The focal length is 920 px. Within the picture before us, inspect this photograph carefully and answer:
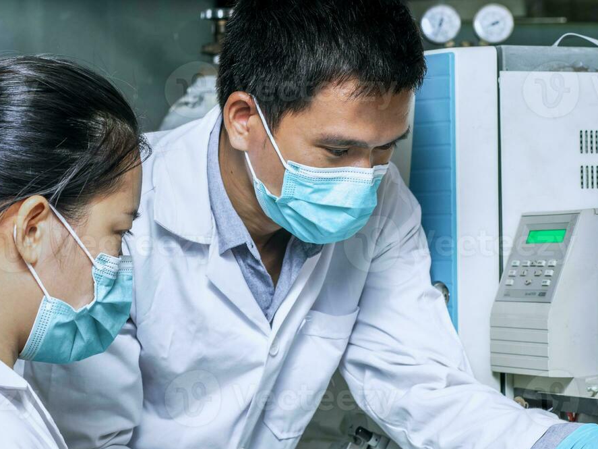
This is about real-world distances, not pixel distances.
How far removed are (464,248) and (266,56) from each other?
1.43ft

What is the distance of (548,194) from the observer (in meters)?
1.45

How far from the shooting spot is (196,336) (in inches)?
52.2

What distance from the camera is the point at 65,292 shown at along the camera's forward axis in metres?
0.98

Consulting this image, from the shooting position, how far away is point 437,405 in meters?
1.37

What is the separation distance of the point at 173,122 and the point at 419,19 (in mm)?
1754

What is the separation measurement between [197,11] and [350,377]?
6.62ft

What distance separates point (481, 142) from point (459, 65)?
0.40 feet

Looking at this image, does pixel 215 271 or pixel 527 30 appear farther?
pixel 527 30

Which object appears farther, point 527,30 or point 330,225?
point 527,30

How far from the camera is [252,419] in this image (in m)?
1.37

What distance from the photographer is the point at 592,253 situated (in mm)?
1294

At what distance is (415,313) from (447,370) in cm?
10

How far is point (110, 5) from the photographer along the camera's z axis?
3.08 m

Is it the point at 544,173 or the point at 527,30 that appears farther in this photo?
the point at 527,30

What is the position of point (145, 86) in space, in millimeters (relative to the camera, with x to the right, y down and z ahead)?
(-520, -465, 3118)

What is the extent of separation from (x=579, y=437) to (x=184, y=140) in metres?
0.71

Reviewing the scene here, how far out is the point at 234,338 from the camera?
1.34 meters

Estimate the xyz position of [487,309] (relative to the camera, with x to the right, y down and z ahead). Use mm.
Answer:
(289, 131, 1436)

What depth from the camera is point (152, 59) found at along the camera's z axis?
315 cm

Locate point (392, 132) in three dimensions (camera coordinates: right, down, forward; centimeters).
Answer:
(13, -12, 127)
